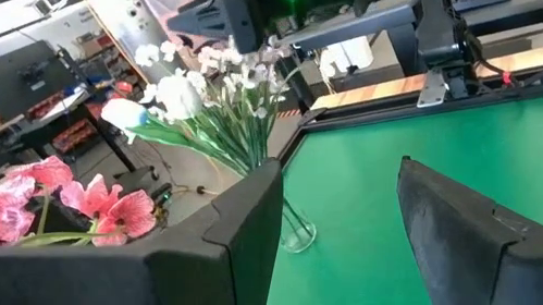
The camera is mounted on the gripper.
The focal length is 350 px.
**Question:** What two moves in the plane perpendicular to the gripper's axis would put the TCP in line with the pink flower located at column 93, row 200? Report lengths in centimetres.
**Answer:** left: 12.6 centimetres; down: 5.3 centimetres

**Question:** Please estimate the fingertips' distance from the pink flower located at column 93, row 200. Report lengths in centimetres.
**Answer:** 15.1 centimetres

